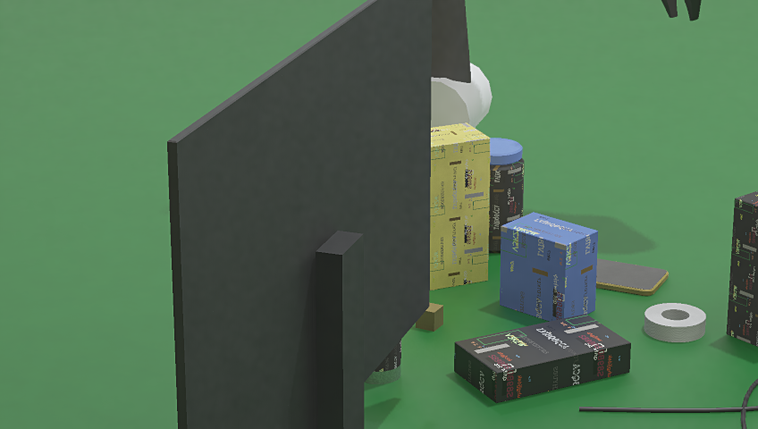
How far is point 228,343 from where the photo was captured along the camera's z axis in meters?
1.709

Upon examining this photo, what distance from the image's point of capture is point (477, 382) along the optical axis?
225.7 cm

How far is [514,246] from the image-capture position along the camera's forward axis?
243.6cm

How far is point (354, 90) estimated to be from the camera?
75.78 inches

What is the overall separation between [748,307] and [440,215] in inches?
14.88

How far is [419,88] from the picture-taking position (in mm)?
2108

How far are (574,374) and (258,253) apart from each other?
61.7 centimetres

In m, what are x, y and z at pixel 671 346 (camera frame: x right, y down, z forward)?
(0.327, 0.147, 2.366)

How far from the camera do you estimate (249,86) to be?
66.83 inches

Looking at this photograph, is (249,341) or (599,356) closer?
(249,341)

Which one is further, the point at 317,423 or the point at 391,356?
the point at 391,356

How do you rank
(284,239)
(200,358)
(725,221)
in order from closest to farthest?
(200,358) → (284,239) → (725,221)

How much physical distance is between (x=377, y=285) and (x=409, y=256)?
0.097 metres

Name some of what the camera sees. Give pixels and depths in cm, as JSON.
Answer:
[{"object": "cube", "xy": [431, 318], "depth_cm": 240.1}]

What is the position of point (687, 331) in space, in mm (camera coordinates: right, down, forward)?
(346, 131, 2373)

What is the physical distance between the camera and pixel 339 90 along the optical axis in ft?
6.189

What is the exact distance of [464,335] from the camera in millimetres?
2395

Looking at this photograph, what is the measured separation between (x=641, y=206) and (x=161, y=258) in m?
0.642
